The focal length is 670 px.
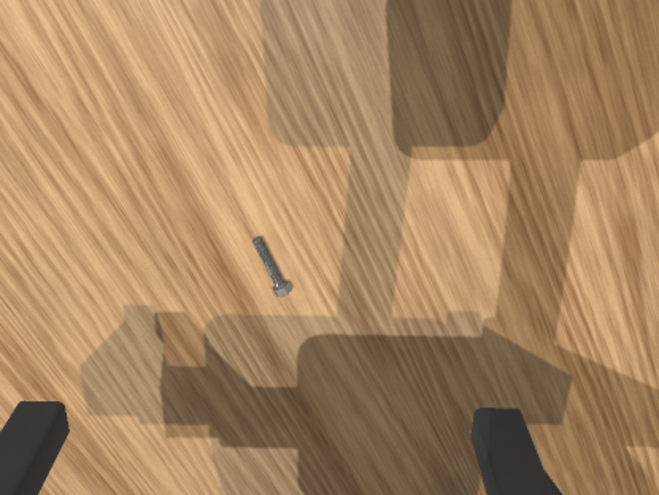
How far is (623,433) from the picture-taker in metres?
0.22

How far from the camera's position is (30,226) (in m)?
0.19

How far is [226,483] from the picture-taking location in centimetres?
23.4

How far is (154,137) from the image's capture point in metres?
0.18

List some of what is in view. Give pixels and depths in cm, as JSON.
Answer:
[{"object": "bolt", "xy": [275, 275], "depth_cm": 19.1}]

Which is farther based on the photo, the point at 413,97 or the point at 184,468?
the point at 184,468

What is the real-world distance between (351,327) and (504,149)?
0.07 m

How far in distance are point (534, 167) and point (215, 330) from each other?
0.342 feet

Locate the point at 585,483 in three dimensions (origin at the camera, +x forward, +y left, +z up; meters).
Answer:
(0.232, -0.087, -0.081)

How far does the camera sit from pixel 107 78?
17.0cm

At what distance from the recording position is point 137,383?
214mm

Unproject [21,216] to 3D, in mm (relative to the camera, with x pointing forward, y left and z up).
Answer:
(188, 87, 9)

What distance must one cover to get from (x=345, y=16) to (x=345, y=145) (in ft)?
0.11

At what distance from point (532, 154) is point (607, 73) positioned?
0.03 m

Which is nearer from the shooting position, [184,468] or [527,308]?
[527,308]

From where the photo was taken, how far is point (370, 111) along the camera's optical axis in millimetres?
173

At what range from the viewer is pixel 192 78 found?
0.556 ft
